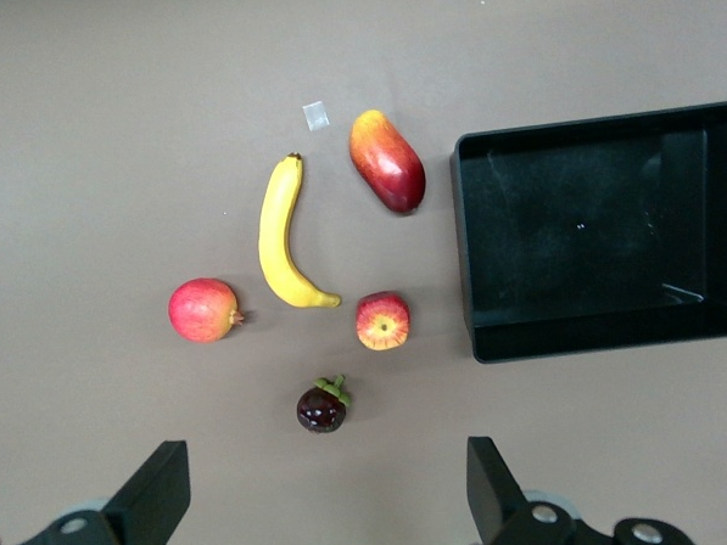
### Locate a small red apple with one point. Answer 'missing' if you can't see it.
(382, 321)

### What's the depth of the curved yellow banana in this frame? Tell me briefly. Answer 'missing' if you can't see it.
About 55.7 cm.

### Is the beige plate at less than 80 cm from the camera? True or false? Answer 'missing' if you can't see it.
missing

